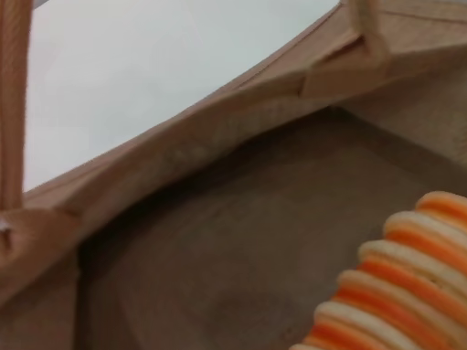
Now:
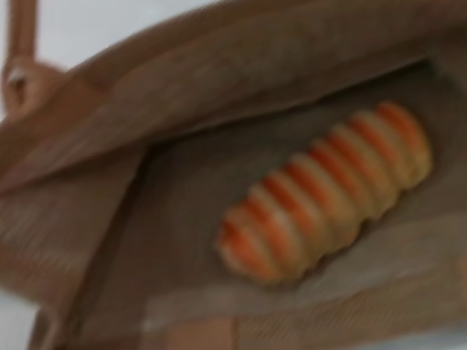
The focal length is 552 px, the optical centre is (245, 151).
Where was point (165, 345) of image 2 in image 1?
out of view
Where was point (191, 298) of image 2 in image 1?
out of view
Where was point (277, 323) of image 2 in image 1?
out of view
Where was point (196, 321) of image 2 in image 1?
out of view
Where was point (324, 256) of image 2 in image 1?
out of view
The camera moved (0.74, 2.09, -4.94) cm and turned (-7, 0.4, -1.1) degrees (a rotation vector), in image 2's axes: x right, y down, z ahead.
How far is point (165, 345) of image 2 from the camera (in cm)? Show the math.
Same point in image 1: out of view, so can't triangulate
Estimated depth ≈ 30.6 cm
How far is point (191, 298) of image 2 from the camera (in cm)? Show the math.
Same point in image 1: out of view, so can't triangulate
Estimated depth ≈ 32.9 cm
